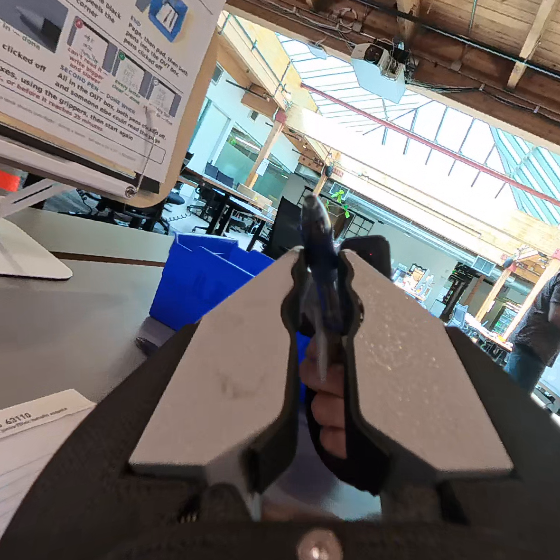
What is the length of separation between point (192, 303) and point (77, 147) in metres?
0.183

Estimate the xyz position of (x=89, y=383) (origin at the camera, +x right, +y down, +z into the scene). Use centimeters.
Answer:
(-13.6, 7.8, 29.8)

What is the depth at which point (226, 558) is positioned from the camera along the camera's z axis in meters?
0.050

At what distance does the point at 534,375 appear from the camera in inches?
82.98

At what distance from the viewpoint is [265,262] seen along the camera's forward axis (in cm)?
62.1

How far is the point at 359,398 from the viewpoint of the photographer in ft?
0.243

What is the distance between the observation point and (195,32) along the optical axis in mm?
435

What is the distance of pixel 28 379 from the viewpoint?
27.4 cm

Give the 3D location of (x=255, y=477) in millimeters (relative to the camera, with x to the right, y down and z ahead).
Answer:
(-4, 37, 71)

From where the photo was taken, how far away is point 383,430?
0.220 ft

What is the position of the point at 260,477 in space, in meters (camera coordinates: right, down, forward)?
(-0.003, 0.037, 0.072)

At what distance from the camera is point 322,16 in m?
4.369

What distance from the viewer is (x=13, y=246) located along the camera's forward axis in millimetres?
461
